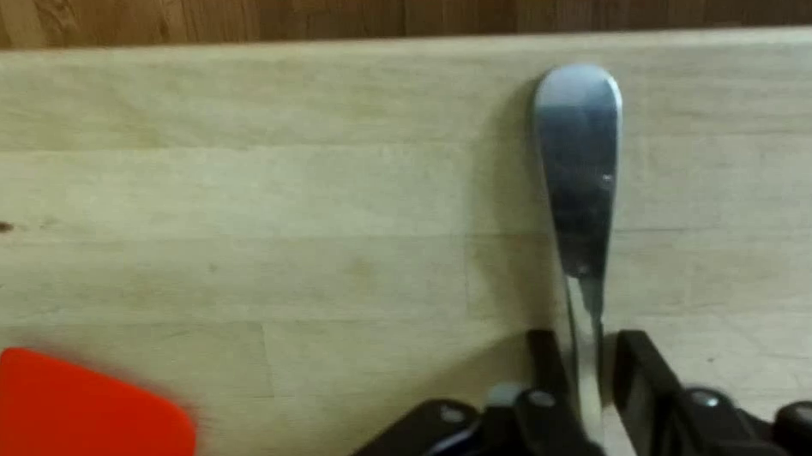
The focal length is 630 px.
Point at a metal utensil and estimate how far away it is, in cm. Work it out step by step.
Location: (580, 244)
Edges: (577, 64), (577, 399)
Span in pixels = 399 − 64 = 335 px
Actual span ≈ 8.6 cm
Distance from the camera = focal length × actual span ÷ span in pixels = 630 × 8.6 ÷ 335 = 16.2 cm
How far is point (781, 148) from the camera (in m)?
0.149
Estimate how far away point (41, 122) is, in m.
0.149
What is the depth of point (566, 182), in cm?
14.8
